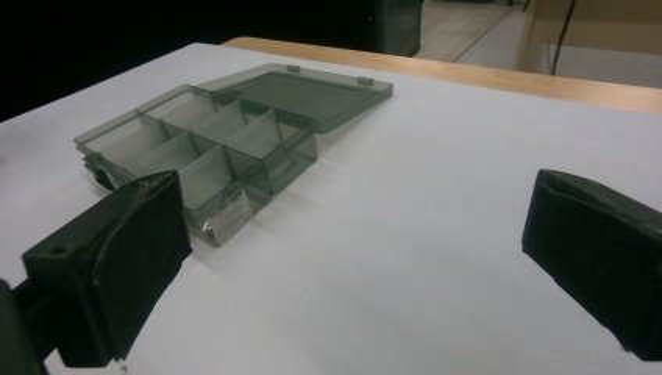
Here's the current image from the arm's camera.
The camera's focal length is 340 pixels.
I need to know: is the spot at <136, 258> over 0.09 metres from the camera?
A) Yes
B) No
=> B
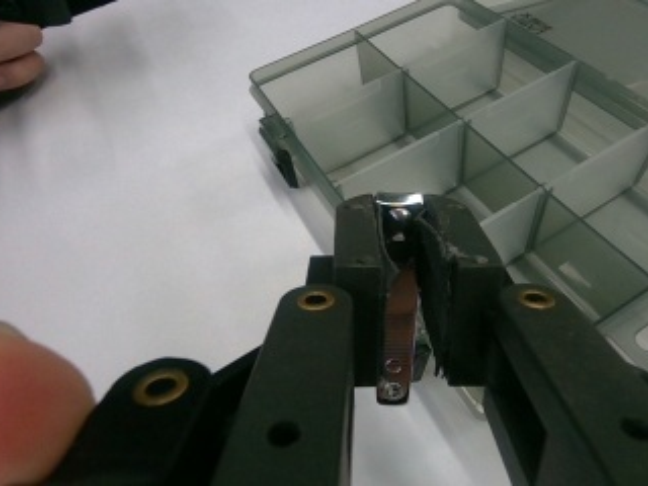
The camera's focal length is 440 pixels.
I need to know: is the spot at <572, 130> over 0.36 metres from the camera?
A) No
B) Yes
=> A
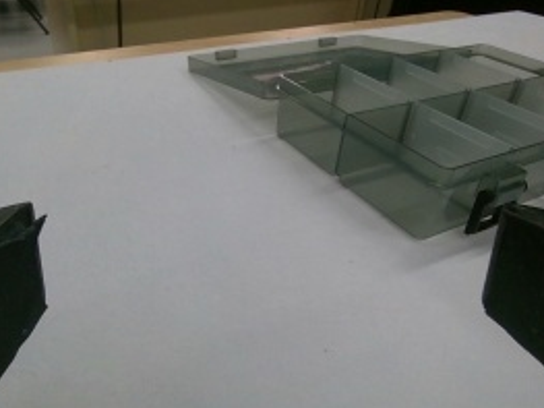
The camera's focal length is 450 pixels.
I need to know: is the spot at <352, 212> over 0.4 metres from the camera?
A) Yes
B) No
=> B
